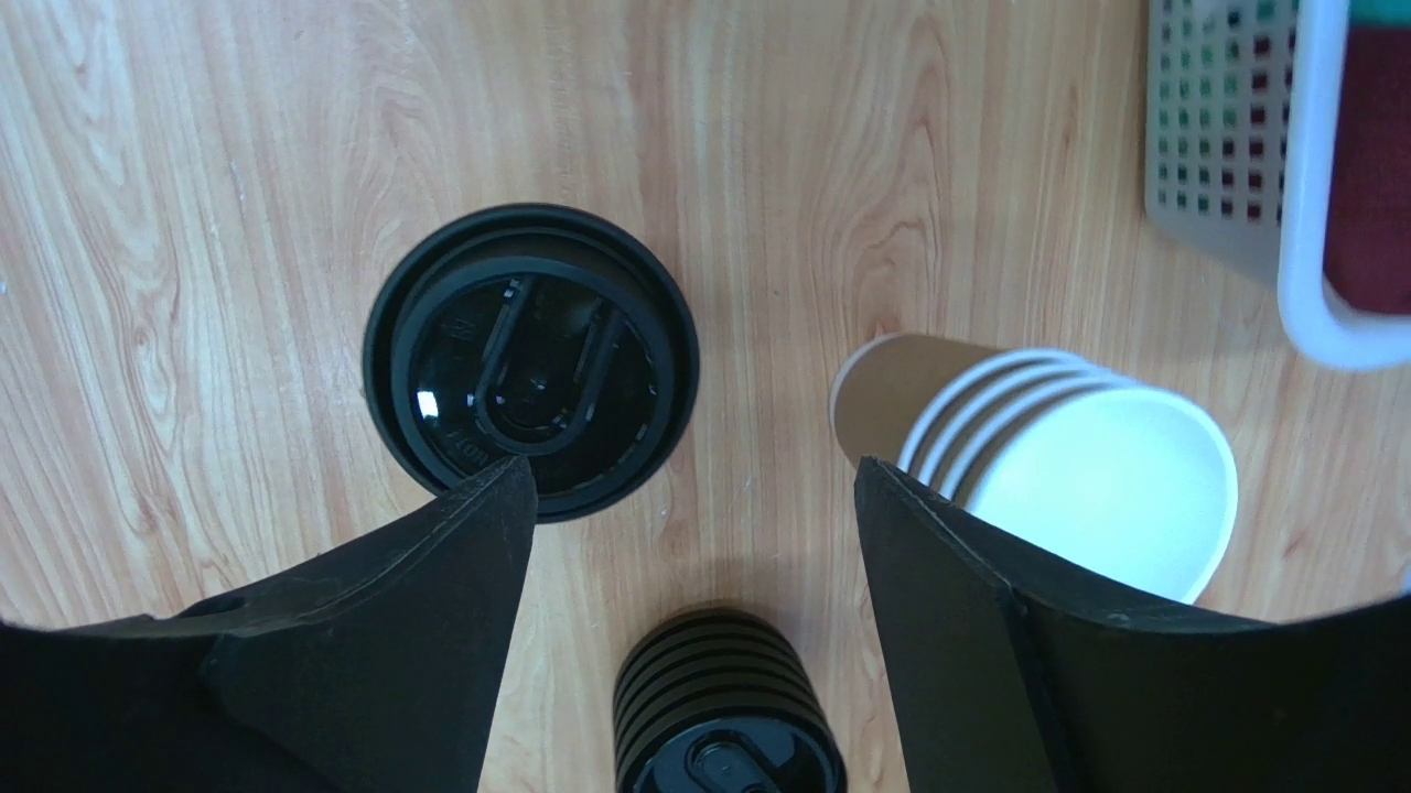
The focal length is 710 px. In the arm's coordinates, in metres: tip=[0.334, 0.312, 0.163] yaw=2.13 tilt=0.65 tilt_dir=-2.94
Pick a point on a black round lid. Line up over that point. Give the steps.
Black round lid: at (531, 354)
Going straight down, the gripper lands at: (654, 415)
Offset right in the image ~ -0.031 m
Offset up in the image ~ 0.018 m
Image right, in the arm's axes = (cos(yaw), sin(yaw)) = (cos(2.13), sin(2.13)) = (-0.531, 0.848)
Image up, in the arm's axes = (-sin(yaw), cos(yaw)) = (-0.848, -0.531)
Move = offset right * image right + offset up * image up = -0.031 * (-0.531, 0.848) + 0.018 * (-0.848, -0.531) = (0.001, -0.036) m
Target = tip + move = (0.334, 0.312) + (0.001, -0.036) = (0.335, 0.276) m
Distance to move = sqrt(0.001**2 + (-0.036)**2) = 0.036 m
Already lined up (within 0.02 m)? 0.036 >= 0.02, so no
